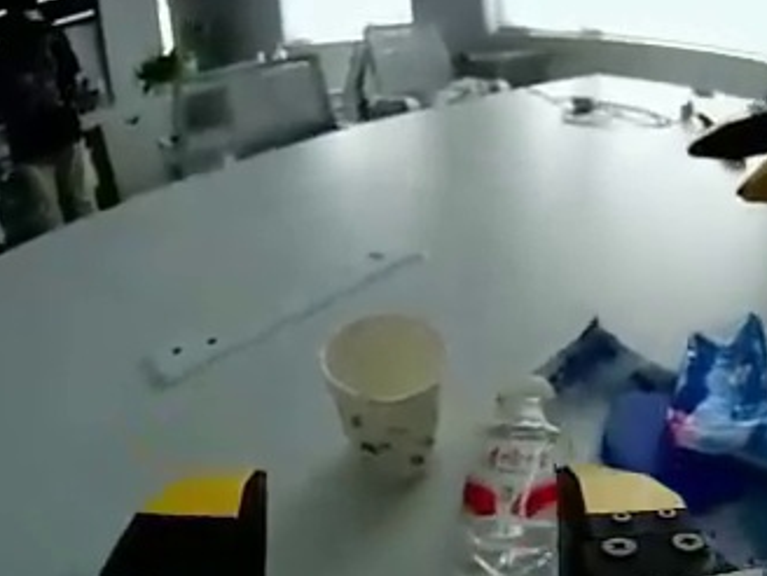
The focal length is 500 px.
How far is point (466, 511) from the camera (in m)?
0.199
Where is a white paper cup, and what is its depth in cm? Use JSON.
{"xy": [384, 359], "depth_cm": 28.7}
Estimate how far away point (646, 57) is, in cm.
198.7
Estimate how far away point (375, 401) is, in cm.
22.8
